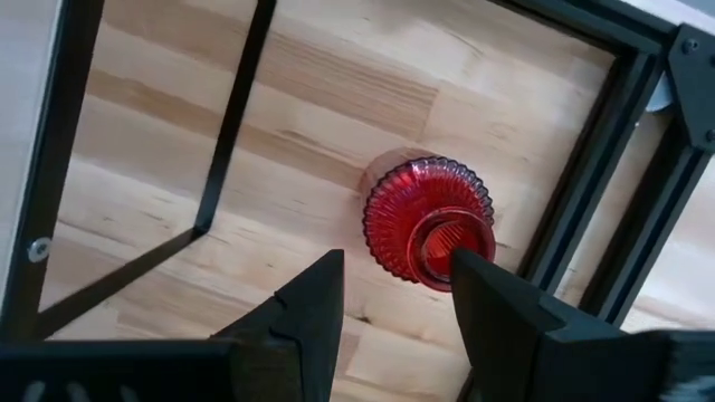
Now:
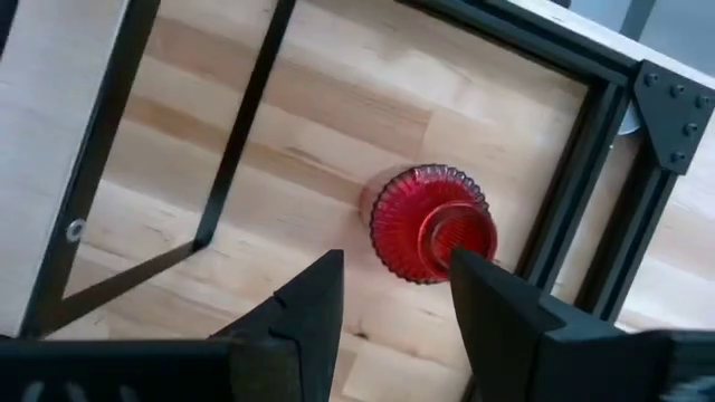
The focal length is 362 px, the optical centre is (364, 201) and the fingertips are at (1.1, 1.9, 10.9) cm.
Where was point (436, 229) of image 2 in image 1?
[429, 235]
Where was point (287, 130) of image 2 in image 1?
[283, 111]
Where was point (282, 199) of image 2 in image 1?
[279, 184]
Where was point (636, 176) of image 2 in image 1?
[663, 155]
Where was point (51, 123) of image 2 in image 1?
out of view
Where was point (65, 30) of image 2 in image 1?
out of view
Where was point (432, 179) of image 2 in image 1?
[430, 175]
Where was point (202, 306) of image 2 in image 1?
[207, 292]
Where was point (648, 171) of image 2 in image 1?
[678, 149]
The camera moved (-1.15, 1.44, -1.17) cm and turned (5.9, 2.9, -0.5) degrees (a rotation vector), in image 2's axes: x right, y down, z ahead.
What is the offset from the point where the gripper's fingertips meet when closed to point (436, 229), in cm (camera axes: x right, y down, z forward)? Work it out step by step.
Same point in image 1: (429, 235)
Lens distortion: small
Without the rotation = (429, 235) rotated by (-5.9, -2.9, 0.5) degrees = (411, 273)
Disparity in y = 273 - 229 = 44 px
Pixels from centre = 273 - 201 = 72 px
Depth = (focal length × move down - pixels from centre × move ahead) / disparity = (362 × 1.44 - 72 × (-1.17)) / 44 = (521.28 - (-84.24)) / 44 = 605.52 / 44 = 13.8 cm
Right of the camera = (x - centre x) × depth / focal length = (436 - 364) × 13.8 / 362 = 2.7 cm
Down from the camera = (y - centre y) × depth / focal length = (229 - 201) × 13.8 / 362 = 1.1 cm
Offset = (right, down, depth) - fingertips = (2.7, 1.1, 13.8) - (1.1, 1.9, 10.9) = (1.6, -0.8, 2.9) cm
Would closing now pinch that exact spot? no
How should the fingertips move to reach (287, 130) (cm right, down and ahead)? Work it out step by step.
Same point in image 1: (283, 111)
Lens distortion: small
Without the rotation = (283, 111) rotated by (-5.9, -2.9, 0.5) degrees = (266, 148)
Disparity in x = 266 - 287 = -21 px
Pixels from centre = 266 - 364 = -98 px
Depth = (focal length × move right - pixels from centre × move ahead) / disparity = (362 × (-1.15) - (-98) × (-1.17)) / (-21) = (-416.3 - 114.66) / (-21) = -530.96 / (-21) = 25.3 cm
Right of the camera = (x - centre x) × depth / focal length = (287 - 364) × 25.3 / 362 = -5.4 cm
Down from the camera = (y - centre y) × depth / focal length = (130 - 201) × 25.3 / 362 = -5.0 cm
Offset = (right, down, depth) - fingertips = (-5.4, -5.0, 25.3) - (1.1, 1.9, 10.9) = (-6.5, -6.9, 14.4) cm
Would closing now pinch that exact spot? no
